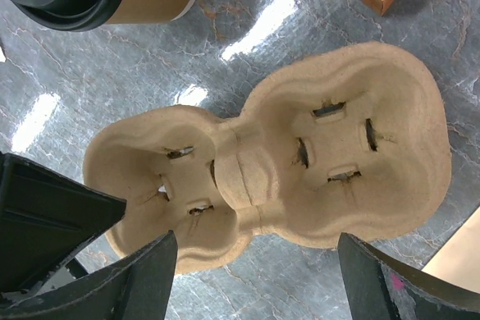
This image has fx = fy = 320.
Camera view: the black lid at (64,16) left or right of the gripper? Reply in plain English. To bring the tool in line with the black lid at (64,16), nudge it left.
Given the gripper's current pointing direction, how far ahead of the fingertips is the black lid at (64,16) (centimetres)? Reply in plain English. In the gripper's forward direction, the gap from the tips to the black lid at (64,16) measures 8.8 cm.
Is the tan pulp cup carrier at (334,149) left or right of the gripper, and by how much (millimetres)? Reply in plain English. I need to move sideways to line up with the tan pulp cup carrier at (334,149), and the move is 50 mm to the right.
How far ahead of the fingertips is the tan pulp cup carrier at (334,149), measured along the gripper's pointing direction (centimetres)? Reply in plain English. Moving straight along its axis, the tool tip reaches the level of the tan pulp cup carrier at (334,149) after 7.7 cm.
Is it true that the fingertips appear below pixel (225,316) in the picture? No.
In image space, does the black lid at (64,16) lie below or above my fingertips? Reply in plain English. The black lid at (64,16) appears above the fingertips in the camera image.
